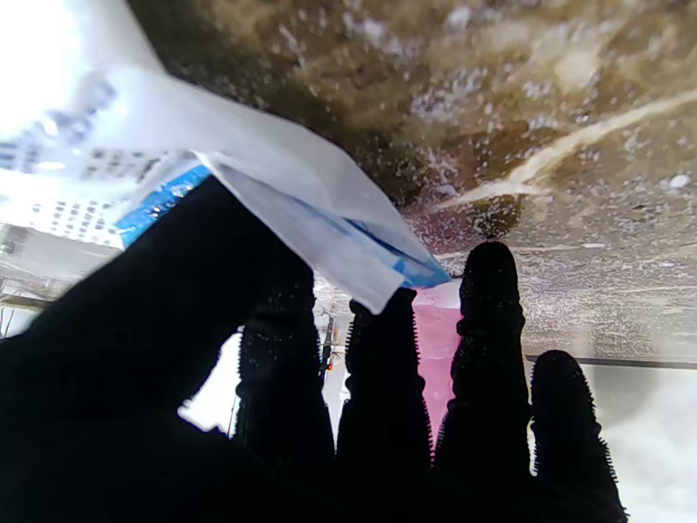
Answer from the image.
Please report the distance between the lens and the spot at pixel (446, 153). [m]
0.088
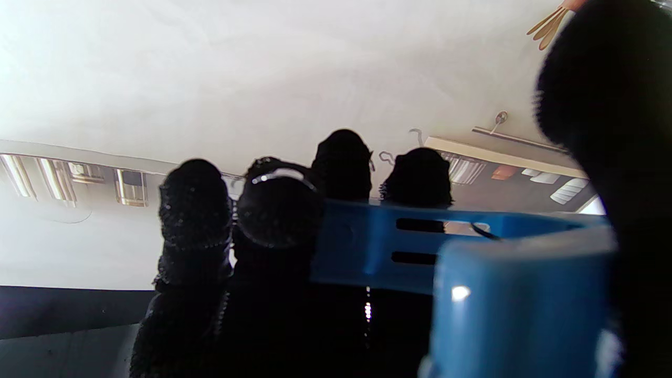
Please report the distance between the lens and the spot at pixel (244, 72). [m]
0.536
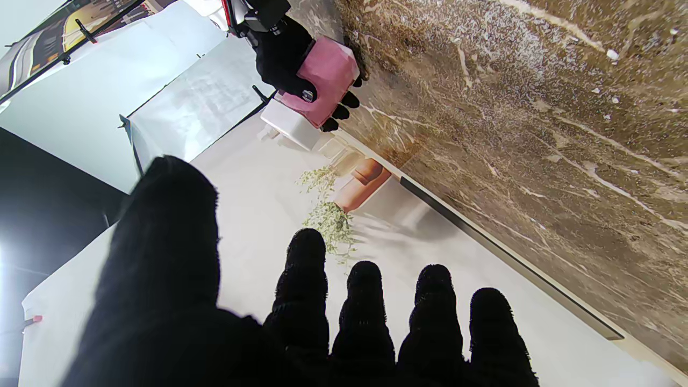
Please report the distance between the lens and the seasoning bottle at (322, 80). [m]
0.373
